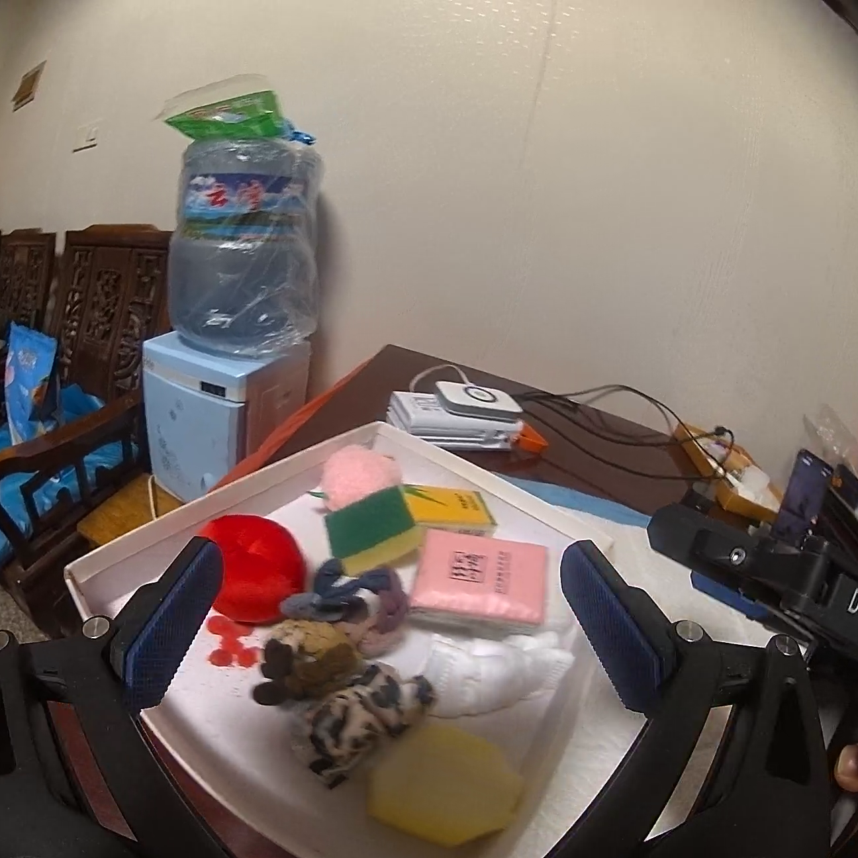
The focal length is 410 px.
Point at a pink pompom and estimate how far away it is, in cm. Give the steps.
Position in the image: (360, 473)
Opposite edges: (320, 487), (391, 458)
Size in the image = sqrt((391 - 320)^2 + (487 - 458)^2) = 77 px
Physical size ≈ 6.2 cm
Distance from the camera = focal length * physical size / size in the image = 410 * 6.2 / 77 = 33.0 cm
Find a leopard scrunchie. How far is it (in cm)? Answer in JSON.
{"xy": [364, 721], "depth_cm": 13.3}
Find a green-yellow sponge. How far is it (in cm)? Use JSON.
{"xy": [373, 536], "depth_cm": 25.5}
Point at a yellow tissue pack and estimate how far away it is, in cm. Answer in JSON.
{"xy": [449, 510], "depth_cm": 30.6}
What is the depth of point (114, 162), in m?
0.796
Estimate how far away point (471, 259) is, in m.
0.714
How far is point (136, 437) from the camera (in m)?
0.800
